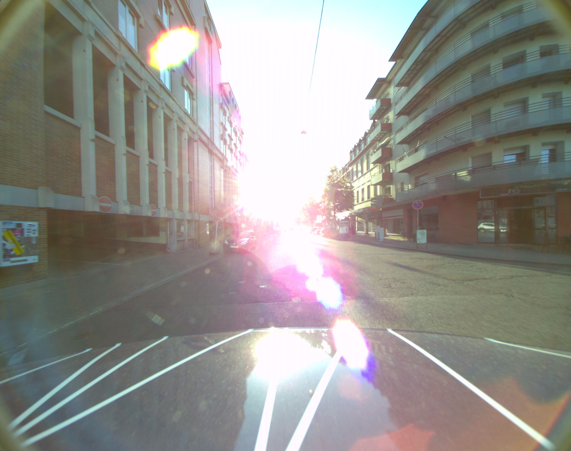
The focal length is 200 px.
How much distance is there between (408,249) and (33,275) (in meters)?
17.2

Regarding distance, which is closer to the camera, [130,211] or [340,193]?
[130,211]

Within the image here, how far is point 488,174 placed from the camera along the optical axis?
12.0 m

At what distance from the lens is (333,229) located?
33686mm

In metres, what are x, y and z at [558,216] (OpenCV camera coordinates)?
(15.79, -0.66, 11.65)

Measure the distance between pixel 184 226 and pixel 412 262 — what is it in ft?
43.1

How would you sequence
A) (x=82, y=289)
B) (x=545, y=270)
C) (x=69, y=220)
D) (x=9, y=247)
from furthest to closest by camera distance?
(x=69, y=220) → (x=545, y=270) → (x=82, y=289) → (x=9, y=247)

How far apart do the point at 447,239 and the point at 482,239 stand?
7.01 feet

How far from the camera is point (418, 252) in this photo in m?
12.8

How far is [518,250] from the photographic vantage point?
11.7 meters

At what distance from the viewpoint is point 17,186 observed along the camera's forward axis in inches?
193

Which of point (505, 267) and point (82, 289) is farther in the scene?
point (505, 267)

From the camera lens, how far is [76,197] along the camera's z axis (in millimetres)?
6497

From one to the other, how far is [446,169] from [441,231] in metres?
4.75

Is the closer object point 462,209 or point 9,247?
point 9,247

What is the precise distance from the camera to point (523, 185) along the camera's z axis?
455 inches

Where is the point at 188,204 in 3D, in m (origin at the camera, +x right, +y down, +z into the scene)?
(-6.55, -1.56, 13.36)

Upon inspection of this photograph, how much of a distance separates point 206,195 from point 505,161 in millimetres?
20994

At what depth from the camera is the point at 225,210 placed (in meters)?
21.0

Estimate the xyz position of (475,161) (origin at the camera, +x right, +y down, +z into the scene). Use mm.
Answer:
(12868, -4503, 13692)

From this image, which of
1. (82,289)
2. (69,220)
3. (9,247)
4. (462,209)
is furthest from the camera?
(462,209)

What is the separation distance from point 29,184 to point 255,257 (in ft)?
28.0

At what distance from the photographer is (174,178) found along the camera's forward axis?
1177 centimetres
